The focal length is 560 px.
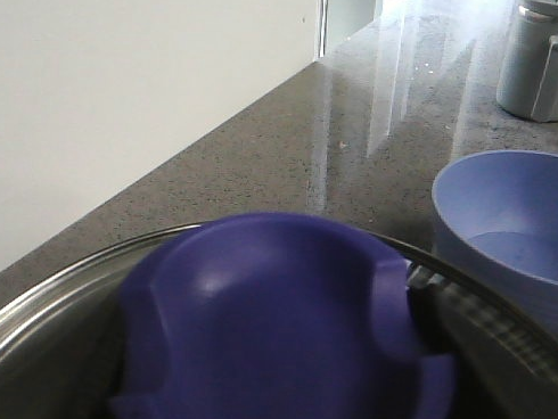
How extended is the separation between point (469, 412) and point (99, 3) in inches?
15.03

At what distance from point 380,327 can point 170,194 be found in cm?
39.3

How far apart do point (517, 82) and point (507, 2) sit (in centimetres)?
45.9

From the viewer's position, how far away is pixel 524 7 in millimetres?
570

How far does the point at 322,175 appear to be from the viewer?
50.7cm

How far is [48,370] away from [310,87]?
606 millimetres

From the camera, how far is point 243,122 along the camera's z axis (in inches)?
23.17

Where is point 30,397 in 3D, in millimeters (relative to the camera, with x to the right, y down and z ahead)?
(-36, 27, 83)

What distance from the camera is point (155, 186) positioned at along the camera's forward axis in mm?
487

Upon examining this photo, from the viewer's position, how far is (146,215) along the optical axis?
452 mm

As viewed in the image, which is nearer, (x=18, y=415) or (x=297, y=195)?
(x=18, y=415)

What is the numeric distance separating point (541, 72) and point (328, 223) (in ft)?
1.760

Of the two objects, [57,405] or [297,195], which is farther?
[297,195]

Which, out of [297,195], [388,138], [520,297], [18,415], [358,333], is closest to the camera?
[18,415]

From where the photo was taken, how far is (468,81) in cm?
68.7

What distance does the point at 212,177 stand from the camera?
50.1 centimetres

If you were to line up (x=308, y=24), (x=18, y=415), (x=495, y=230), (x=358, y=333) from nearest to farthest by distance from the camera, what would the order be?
1. (x=18, y=415)
2. (x=358, y=333)
3. (x=495, y=230)
4. (x=308, y=24)

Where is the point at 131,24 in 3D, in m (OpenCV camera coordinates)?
(-0.115, -0.144, 0.427)

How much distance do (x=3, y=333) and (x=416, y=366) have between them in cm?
13.3

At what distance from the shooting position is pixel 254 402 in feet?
0.312

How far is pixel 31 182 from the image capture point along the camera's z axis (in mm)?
397

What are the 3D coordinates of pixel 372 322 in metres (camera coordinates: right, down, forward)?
(0.017, 0.020, 0.102)

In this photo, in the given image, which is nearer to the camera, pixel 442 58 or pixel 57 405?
pixel 57 405
